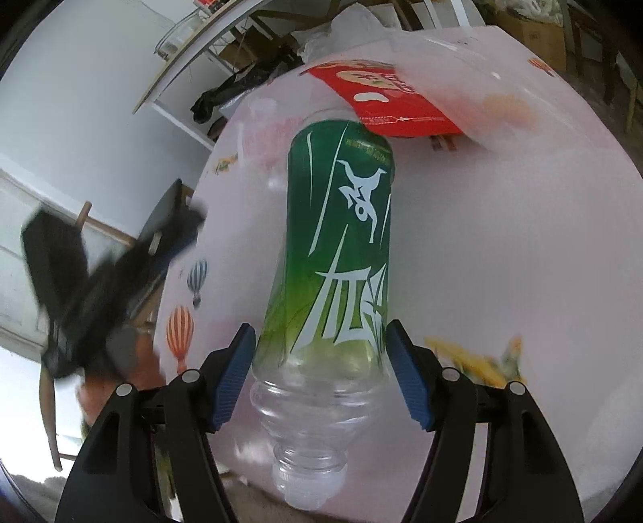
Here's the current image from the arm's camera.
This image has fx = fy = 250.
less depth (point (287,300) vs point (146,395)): Point (146,395).
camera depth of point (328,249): 108 mm.
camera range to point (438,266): 143 mm.
